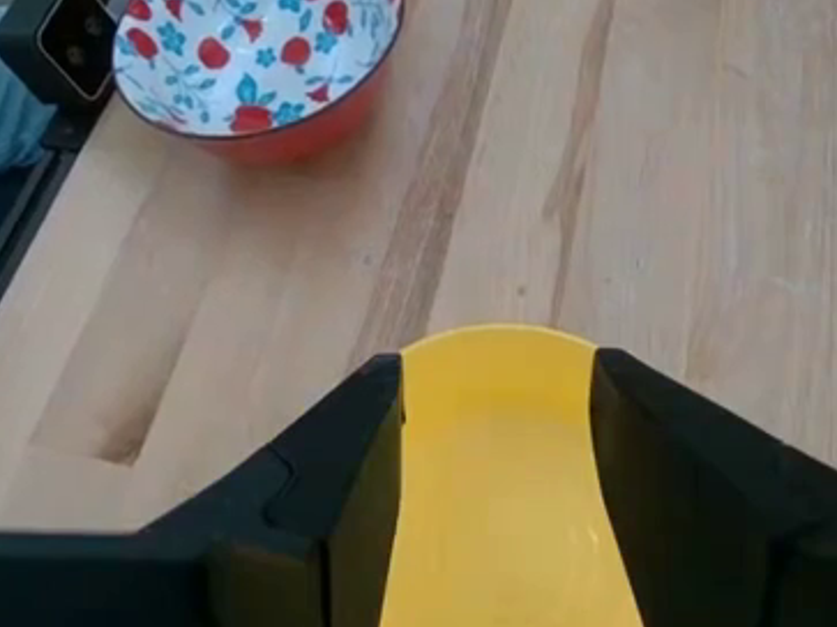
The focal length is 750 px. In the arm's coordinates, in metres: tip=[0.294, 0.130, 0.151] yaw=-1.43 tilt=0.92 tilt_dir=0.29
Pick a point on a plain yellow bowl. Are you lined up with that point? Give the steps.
Plain yellow bowl: at (510, 591)
Where the gripper would land if lowered vertically: (540, 553)
Error right in the image ≈ -0.010 m
Error up in the image ≈ -0.011 m
Image right, in the arm's axes = (cos(yaw), sin(yaw)) = (cos(-1.43), sin(-1.43)) = (0.140, -0.990)
Image up, in the arm's axes = (-sin(yaw), cos(yaw)) = (0.990, 0.140)
Move = error right × image right + error up × image up = -0.010 × (0.140, -0.990) + (-0.011) × (0.990, 0.140) = (-0.012, 0.008) m
Goal = tip + move = (0.294, 0.130) + (-0.012, 0.008) = (0.282, 0.138) m
Distance to move = √((-0.012)² + 0.008²) = 0.014 m
Lined up (within 0.02 m)? 0.014 < 0.02, so yes
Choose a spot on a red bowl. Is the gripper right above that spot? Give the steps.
Red bowl: at (259, 28)
Where the gripper would land if lowered vertically: (540, 553)
Error right in the image ≈ -0.110 m
Error up in the image ≈ 0.228 m
Image right, in the arm's axes = (cos(yaw), sin(yaw)) = (cos(-1.43), sin(-1.43)) = (0.140, -0.990)
Image up, in the arm's axes = (-sin(yaw), cos(yaw)) = (0.990, 0.140)
Move = error right × image right + error up × image up = -0.110 × (0.140, -0.990) + 0.228 × (0.990, 0.140) = (0.210, 0.141) m
Goal = tip + move = (0.294, 0.130) + (0.210, 0.141) = (0.504, 0.271) m
Distance to move = √(0.210² + 0.141²) = 0.253 m
Lined up (within 0.02 m)? 0.253 ≥ 0.02, so no
